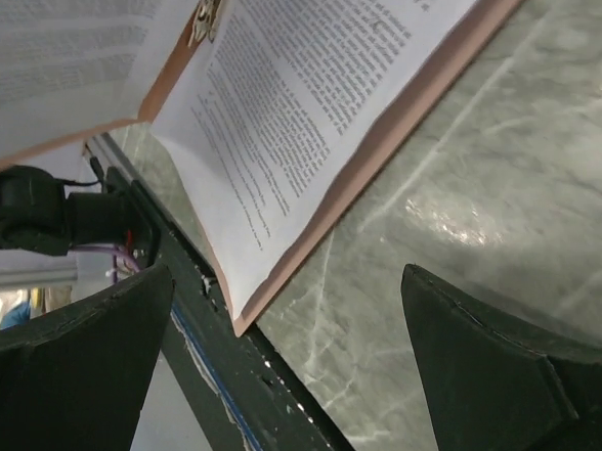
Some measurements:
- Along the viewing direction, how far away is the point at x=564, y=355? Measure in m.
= 0.066
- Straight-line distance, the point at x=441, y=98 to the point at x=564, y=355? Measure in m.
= 0.128
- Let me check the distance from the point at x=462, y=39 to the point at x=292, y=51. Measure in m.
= 0.116
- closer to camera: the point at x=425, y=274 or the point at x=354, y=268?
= point at x=425, y=274
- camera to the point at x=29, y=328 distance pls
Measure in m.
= 0.086
